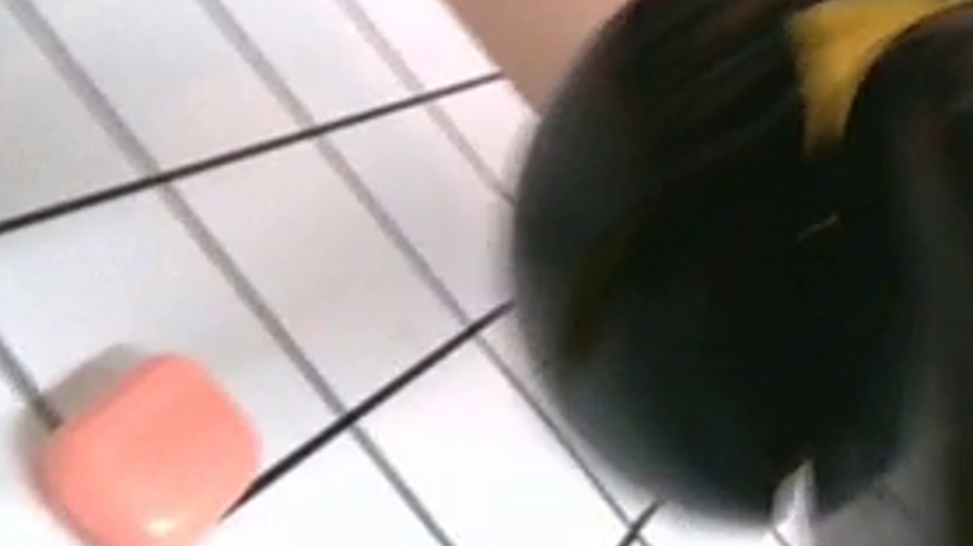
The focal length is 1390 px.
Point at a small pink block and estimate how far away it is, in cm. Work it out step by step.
Position in the image: (141, 470)
Edges: (79, 534), (223, 391)
Size in the image = sqrt((223 - 79)^2 + (534 - 391)^2) = 203 px
True size ≈ 5.3 cm
Depth = focal length * true size / size in the image = 1390 * 5.3 / 203 = 36.3 cm
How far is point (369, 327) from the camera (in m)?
0.489
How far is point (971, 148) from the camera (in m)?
0.076
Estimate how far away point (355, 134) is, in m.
0.571
